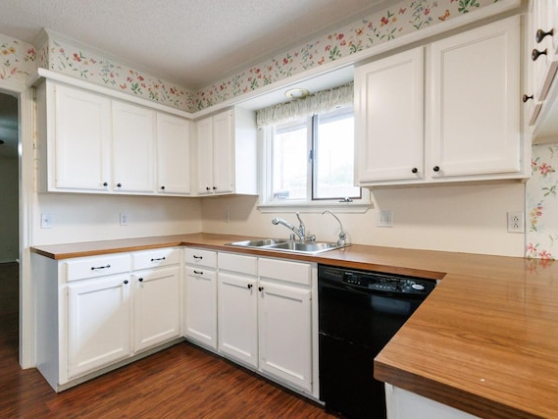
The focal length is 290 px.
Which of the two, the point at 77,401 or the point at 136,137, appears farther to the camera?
the point at 136,137

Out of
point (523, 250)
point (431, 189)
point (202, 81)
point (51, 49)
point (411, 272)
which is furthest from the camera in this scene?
point (202, 81)

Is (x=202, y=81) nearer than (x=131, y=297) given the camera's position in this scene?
No

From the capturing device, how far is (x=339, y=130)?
7.72 feet

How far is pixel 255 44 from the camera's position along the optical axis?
235cm

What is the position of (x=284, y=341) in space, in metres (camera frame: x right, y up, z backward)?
(0.04, -0.82, -1.81)

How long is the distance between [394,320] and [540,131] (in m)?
1.10

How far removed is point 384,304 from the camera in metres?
1.38

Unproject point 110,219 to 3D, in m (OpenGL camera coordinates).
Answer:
(-1.50, -0.09, -2.65)

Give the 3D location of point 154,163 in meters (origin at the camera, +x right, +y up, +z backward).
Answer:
(-1.14, 0.42, -2.70)

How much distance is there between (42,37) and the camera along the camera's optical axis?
219cm

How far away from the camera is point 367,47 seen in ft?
6.32

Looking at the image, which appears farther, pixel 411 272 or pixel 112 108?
pixel 112 108

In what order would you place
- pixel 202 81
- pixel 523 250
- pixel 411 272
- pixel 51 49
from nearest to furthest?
pixel 411 272, pixel 523 250, pixel 51 49, pixel 202 81

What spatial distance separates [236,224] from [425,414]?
258 centimetres

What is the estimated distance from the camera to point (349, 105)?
2205 millimetres

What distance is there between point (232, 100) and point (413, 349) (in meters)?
2.45

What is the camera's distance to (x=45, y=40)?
7.19ft

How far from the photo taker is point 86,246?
2177mm

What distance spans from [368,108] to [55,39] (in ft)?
7.64

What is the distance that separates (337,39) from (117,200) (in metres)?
2.29

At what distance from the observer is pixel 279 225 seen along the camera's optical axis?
8.61ft

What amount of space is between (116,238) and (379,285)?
2324mm
